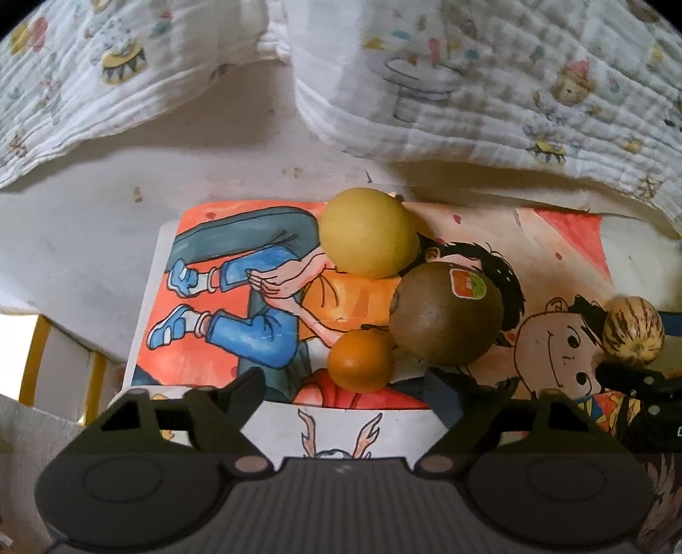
How far is it from the sticker @ [468, 284] over to the cartoon posters @ [239, 272] in centimeters? Round it.
14 cm.
If you stretched a string from the spot at [438, 332] straight to the spot at [211, 352], how long would it be in centimeters? Round it.
13 cm.
What's the spatial distance between the yellow round fruit @ [369, 232] and the spot at [180, 156] in centimeters? Round it.
16 cm.
I'm wondering how far the spot at [408, 258] is from the spot at [433, 126]. Give it in centimeters. Round it.
8 cm.
How much distance separates the camera from the spot at [608, 212] in centimeters? Round it.
21 cm.
What depth does the camera see the cartoon posters @ [239, 272] at in centimeters? Round it.
21 cm.
How far away does the sticker @ [468, 284] sit from the point where this was shot in centimeters? Round it.
15 cm.
Of the spot at [211, 352] and the spot at [567, 225], which sits deeper in the scene?
The spot at [567, 225].
